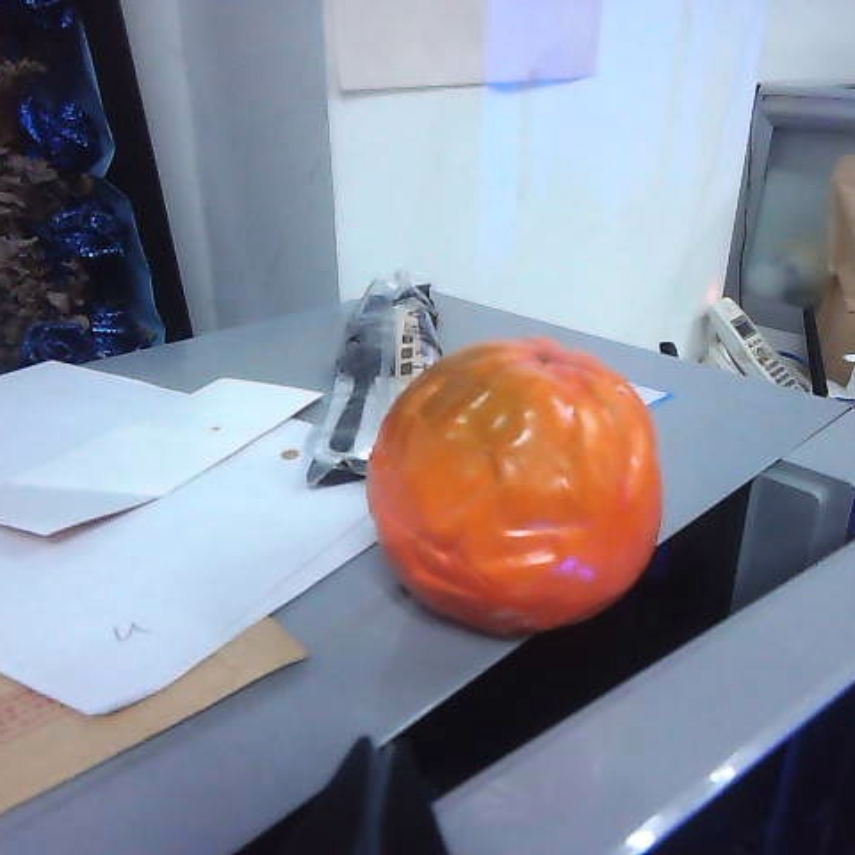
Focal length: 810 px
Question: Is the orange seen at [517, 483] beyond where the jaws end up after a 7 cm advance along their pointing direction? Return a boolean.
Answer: true

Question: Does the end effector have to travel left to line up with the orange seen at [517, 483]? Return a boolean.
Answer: false

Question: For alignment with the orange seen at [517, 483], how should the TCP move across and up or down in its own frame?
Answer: 2.1 cm right, 2.0 cm down

